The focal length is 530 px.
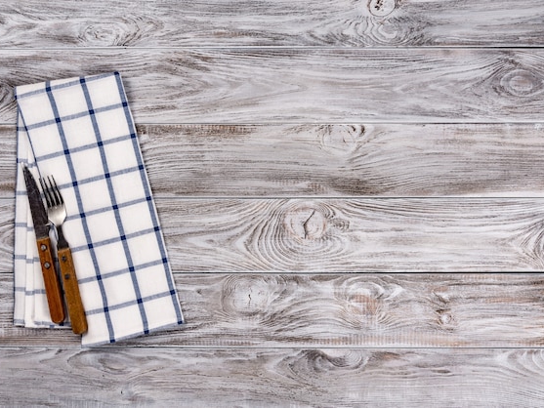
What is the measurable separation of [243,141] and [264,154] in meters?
0.03

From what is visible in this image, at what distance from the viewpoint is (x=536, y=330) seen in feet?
2.41

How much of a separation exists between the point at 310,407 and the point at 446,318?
0.23m

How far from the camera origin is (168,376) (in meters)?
0.73

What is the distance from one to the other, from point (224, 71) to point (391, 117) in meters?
0.23

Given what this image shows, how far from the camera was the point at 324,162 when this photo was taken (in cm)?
72

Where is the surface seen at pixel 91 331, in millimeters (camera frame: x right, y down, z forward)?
(-245, 172, 709)

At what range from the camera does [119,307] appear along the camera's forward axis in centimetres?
71

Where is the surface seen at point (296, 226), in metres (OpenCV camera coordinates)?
(0.03, 0.03, 0.72)

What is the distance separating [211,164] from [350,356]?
1.07 feet

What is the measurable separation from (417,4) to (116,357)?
0.63 m

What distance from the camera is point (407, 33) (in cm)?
71

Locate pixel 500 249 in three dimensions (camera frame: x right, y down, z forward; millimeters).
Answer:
(313, 62, 730)

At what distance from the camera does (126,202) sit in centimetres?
71

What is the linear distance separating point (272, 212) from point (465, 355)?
0.33 metres

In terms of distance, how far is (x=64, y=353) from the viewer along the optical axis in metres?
0.73

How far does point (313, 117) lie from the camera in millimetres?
716

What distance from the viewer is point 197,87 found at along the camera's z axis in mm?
713
